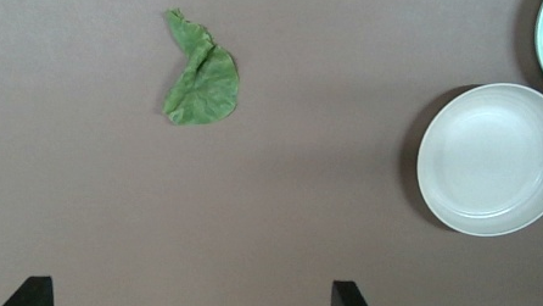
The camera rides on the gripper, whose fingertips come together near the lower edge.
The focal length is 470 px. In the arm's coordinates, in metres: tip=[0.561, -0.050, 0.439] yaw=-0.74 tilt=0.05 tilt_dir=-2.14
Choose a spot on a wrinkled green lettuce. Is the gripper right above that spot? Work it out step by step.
Wrinkled green lettuce: at (203, 95)
Where the gripper would land: (212, 128)
Error right in the image ≈ -0.009 m
Error up in the image ≈ 0.042 m
Image right, in the arm's axes = (cos(yaw), sin(yaw)) = (cos(-0.74), sin(-0.74)) = (0.738, -0.674)
Image up, in the arm's axes = (-sin(yaw), cos(yaw)) = (0.674, 0.738)
Move = error right × image right + error up × image up = -0.009 × (0.738, -0.674) + 0.042 × (0.674, 0.738) = (0.022, 0.037) m
Goal = tip + move = (0.561, -0.050) + (0.022, 0.037) = (0.583, -0.013) m
Distance to move = √(0.022² + 0.037²) = 0.043 m
Lined up (within 0.02 m)? 0.043 ≥ 0.02, so no
